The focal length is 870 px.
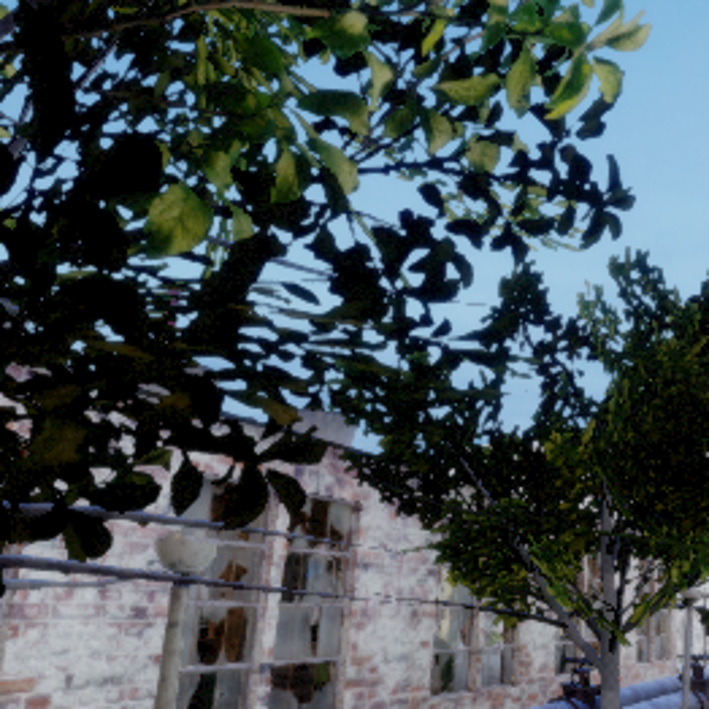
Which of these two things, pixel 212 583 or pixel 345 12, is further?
pixel 345 12

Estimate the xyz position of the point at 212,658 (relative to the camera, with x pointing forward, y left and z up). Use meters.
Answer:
(23.50, 3.68, -8.23)

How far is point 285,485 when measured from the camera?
2320mm

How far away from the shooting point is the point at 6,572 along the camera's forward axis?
29.0 ft

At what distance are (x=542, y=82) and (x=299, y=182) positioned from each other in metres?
1.47

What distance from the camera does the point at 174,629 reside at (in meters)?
4.35

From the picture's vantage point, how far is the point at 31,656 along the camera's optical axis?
8.82 metres

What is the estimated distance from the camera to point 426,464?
401 inches

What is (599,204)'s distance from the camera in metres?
3.48

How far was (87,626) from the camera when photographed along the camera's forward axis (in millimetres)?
9375

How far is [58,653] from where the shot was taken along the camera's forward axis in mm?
9068

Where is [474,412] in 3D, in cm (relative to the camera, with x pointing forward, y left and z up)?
(978, -142, -68)

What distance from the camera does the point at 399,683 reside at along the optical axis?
14.1 metres

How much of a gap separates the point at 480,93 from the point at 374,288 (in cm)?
86

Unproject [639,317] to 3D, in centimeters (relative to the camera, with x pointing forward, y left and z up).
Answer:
(927, -318, 39)

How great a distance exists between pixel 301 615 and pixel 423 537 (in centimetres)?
1723

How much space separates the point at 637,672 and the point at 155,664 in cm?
1855

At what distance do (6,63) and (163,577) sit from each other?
262cm

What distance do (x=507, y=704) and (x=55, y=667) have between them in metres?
11.0
